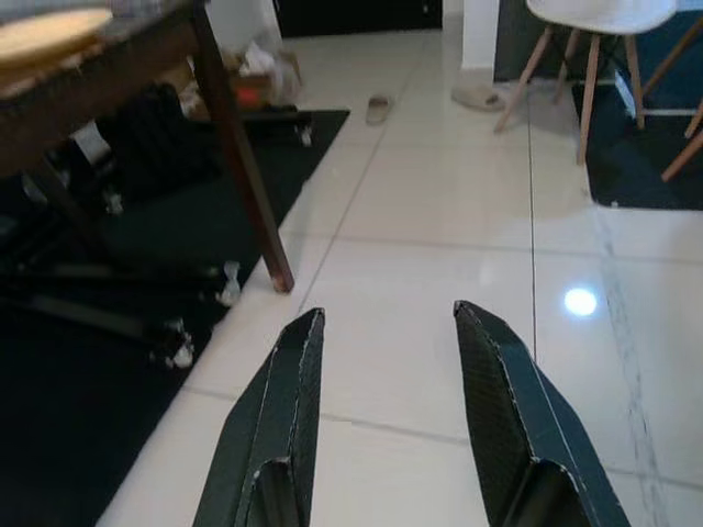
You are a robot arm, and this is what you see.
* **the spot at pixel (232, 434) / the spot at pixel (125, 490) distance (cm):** 90.3
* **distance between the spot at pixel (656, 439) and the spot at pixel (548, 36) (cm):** 110.6
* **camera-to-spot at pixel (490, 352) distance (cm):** 8.8
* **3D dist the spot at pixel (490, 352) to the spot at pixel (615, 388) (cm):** 89.4
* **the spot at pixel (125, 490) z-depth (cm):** 79.6
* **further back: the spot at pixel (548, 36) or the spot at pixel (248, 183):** spot at pixel (548, 36)
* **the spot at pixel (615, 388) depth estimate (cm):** 82.6
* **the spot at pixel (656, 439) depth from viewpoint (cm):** 75.3
